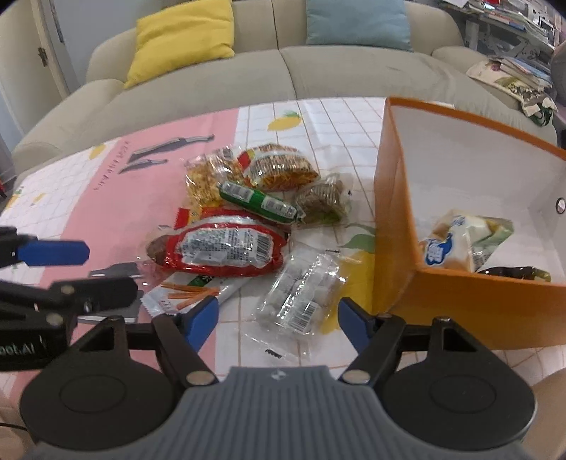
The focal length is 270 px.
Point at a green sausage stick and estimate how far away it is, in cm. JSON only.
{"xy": [260, 202], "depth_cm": 25.5}
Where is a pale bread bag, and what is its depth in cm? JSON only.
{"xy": [456, 241], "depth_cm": 16.9}
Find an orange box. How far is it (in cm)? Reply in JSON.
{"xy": [471, 304], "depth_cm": 12.0}
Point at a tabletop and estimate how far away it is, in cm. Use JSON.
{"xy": [117, 212], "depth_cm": 33.6}
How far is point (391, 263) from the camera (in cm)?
16.6
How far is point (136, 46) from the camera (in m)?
0.798
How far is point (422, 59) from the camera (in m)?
0.677
